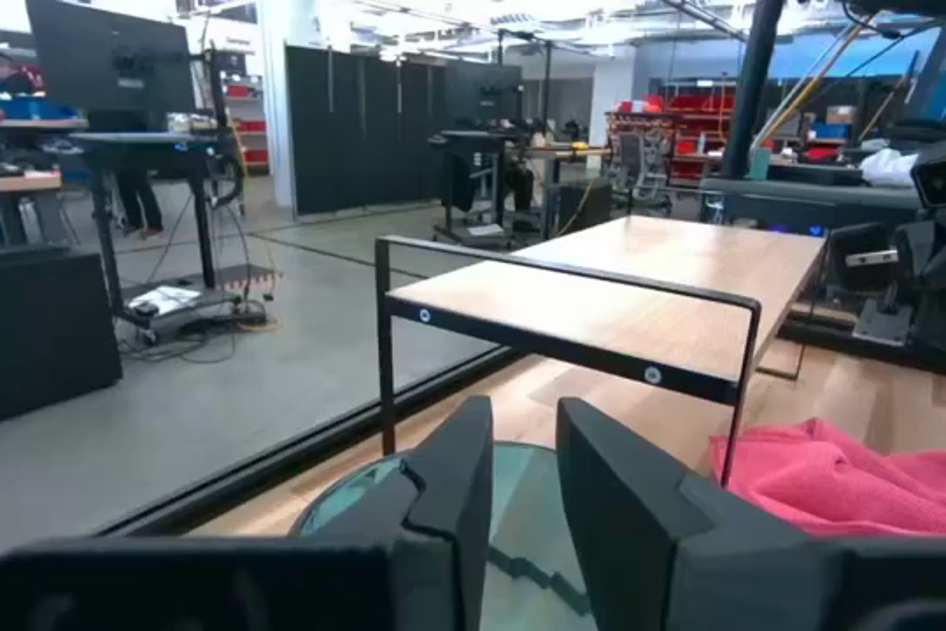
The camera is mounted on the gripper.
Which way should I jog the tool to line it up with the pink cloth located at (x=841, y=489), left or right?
Going by the photo, right.
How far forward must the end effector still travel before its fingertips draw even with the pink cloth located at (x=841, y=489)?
The pink cloth located at (x=841, y=489): 222 mm.
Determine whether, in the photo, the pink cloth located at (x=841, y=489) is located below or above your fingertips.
In the photo, the pink cloth located at (x=841, y=489) is below the fingertips.
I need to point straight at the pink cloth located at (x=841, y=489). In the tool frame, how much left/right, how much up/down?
The gripper should go 236 mm to the right and 180 mm down.
